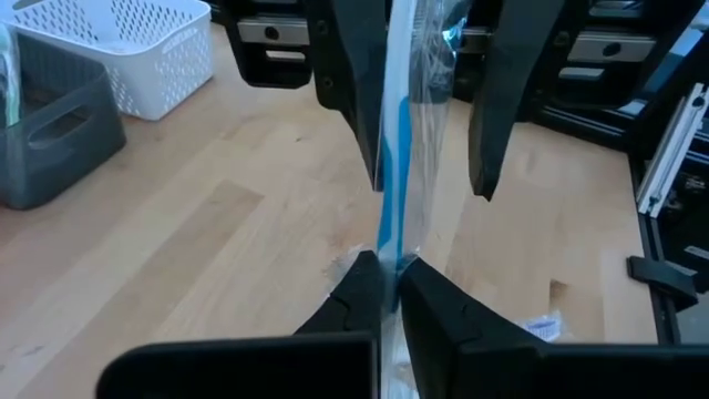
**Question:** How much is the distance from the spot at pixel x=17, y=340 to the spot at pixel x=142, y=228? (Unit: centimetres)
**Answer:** Roughly 11.0cm in a straight line.

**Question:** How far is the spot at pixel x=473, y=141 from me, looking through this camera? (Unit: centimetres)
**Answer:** About 11.6cm from the camera.

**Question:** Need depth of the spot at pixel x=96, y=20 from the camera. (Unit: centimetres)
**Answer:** Depth: 47.3cm.

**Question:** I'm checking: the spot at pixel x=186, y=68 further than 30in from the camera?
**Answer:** No.

